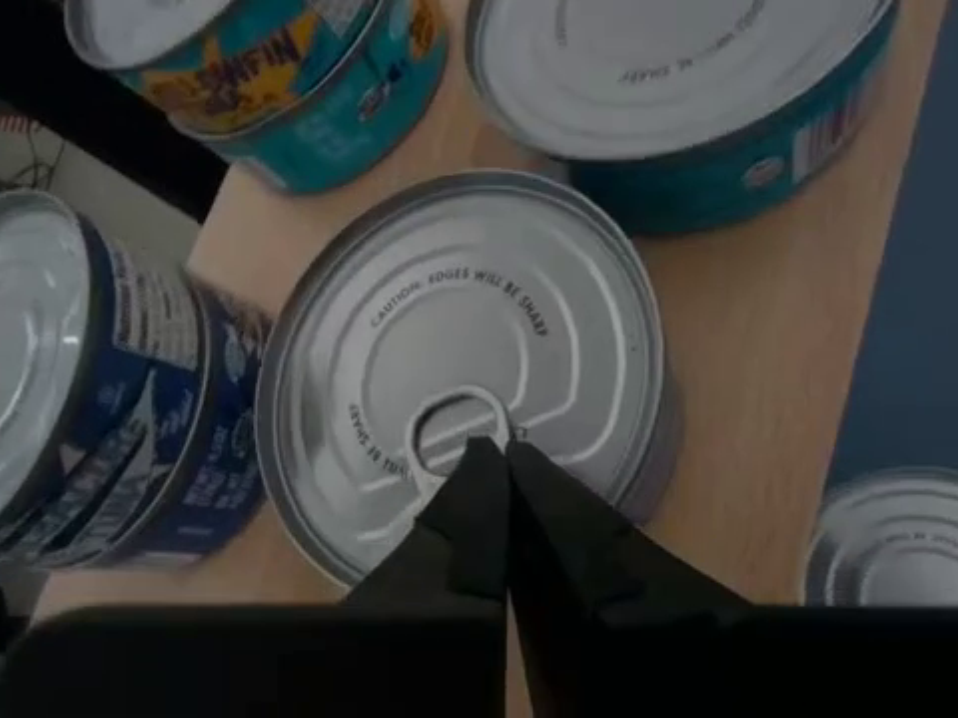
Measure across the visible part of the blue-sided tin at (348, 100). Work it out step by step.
Real size ≈ 6.9 cm
Endpoints: (244, 165), (448, 39)
Size in the image = √((448 − 244)² + (165 − 39)²) = 240 px
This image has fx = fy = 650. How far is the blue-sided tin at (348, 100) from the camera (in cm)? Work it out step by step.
Depth = focal length × real size ÷ size in the image = 650 × 6.9 ÷ 240 = 18.7 cm
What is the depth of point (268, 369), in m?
0.136
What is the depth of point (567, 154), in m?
0.124
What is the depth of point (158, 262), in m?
0.151
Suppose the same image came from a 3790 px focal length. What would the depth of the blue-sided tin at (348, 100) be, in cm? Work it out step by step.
Depth = focal length × real size ÷ size in the image = 3790 × 6.9 ÷ 240 = 109.0 cm
